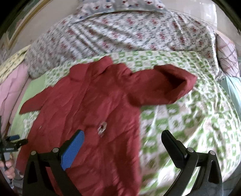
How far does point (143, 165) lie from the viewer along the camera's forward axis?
164 mm

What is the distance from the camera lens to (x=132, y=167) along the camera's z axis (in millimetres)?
143

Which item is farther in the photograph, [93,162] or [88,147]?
[88,147]

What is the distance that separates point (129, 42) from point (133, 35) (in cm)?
5.7

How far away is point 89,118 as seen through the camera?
237 mm

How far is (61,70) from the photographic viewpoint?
1.633 ft

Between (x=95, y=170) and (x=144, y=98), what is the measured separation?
219 millimetres

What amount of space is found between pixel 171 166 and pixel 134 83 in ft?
0.855

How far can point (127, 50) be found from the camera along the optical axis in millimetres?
478

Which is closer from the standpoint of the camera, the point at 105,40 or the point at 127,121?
the point at 127,121

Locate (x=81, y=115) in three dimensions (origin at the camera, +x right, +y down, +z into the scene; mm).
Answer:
(-118, 34, 249)

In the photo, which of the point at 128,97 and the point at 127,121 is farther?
the point at 128,97

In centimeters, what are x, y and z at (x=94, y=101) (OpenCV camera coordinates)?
(-8.0, -0.5, 26.7)

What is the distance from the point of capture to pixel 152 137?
0.207 metres

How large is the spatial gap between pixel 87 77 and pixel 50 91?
19.4 cm

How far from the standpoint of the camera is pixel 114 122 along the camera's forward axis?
0.719 feet

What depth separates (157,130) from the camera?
0.216 metres
